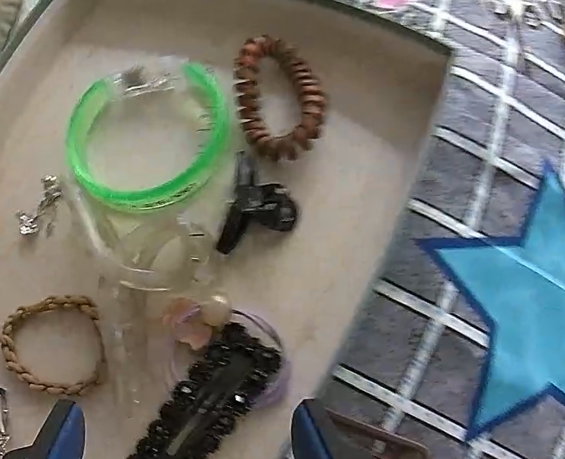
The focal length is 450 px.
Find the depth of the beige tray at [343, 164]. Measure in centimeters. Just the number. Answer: 20
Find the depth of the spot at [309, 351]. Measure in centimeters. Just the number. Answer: 18
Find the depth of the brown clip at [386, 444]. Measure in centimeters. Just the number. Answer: 17
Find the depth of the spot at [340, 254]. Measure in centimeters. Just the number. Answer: 19
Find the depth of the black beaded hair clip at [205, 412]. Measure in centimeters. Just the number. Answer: 16
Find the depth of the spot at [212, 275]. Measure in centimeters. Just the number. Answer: 19
